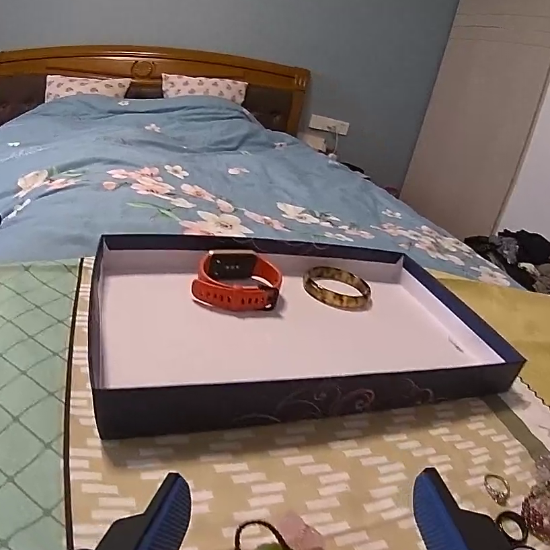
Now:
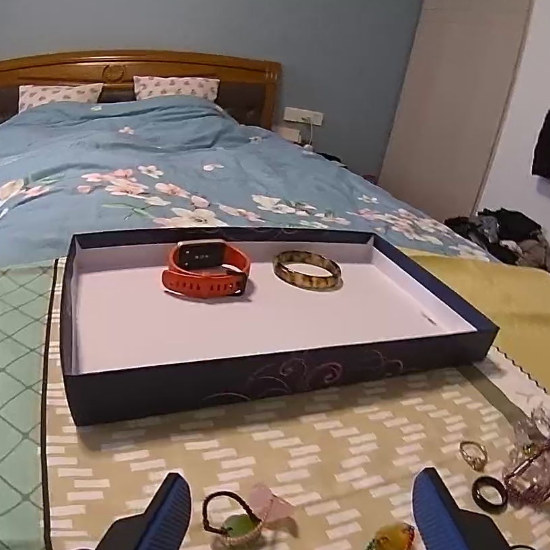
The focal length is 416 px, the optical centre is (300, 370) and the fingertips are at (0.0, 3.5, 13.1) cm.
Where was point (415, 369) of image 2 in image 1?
[443, 398]
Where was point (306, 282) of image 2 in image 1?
[337, 300]
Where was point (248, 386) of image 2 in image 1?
[280, 409]
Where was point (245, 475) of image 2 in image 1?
[275, 501]
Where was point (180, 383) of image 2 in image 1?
[212, 403]
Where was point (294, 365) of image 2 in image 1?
[328, 390]
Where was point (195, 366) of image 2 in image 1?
[228, 387]
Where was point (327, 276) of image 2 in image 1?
[357, 296]
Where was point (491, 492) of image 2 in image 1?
[512, 526]
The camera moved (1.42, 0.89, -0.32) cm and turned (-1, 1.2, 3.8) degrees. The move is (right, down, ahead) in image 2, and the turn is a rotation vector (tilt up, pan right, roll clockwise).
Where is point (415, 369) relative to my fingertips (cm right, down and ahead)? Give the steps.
Match in image 1: (443, 398)
Lens distortion: too large to triangulate
Depth by eye ~ 27.8 cm
Right of the camera ~ 7.9 cm
Down from the camera ~ -0.1 cm
Offset = (right, down, depth) - fingertips = (7.9, -0.1, 27.8) - (0.0, 3.5, 13.1) = (7.9, -3.6, 14.7) cm
Between the fingers? no
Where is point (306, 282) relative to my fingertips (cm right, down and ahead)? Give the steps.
Match in image 1: (337, 300)
Lens distortion: small
With the camera's turn undone = (337, 300) rotated by (1, -1.2, -3.8) degrees = (323, 291)
Shift in x = 323 - 306 = 17 px
Pixels from centre = 323 - 300 = 23 px
Depth = (focal length * move right - pixels from centre * move ahead) / shift = (416 * 1.42 - 23 * (-0.32)) / 17 = (590.72 - (-7.36)) / 17 = 598.08 / 17 = 35.2 cm
Right of the camera ~ 0.5 cm
Down from the camera ~ -7.6 cm
Offset = (right, down, depth) - fingertips = (0.5, -7.6, 35.2) - (0.0, 3.5, 13.1) = (0.5, -11.1, 22.1) cm
Between the fingers? no
